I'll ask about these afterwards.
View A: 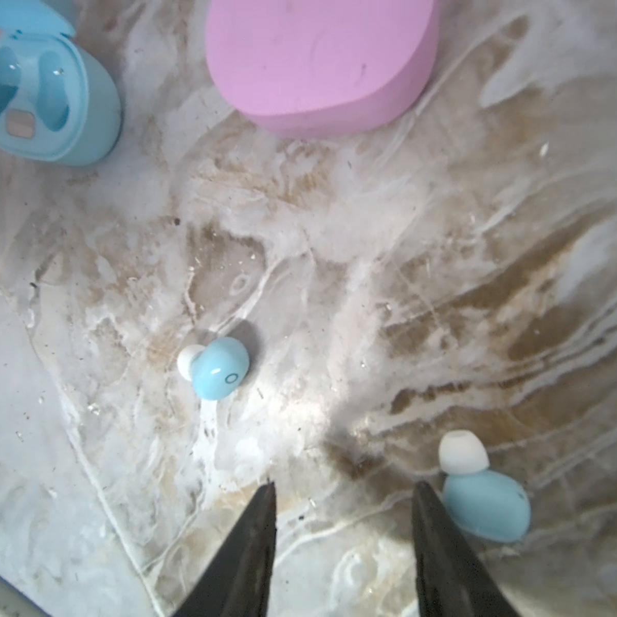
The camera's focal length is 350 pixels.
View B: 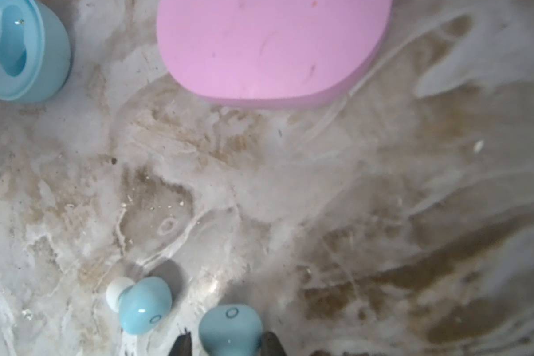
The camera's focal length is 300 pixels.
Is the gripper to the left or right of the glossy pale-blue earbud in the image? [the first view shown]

right

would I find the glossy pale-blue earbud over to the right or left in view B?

left

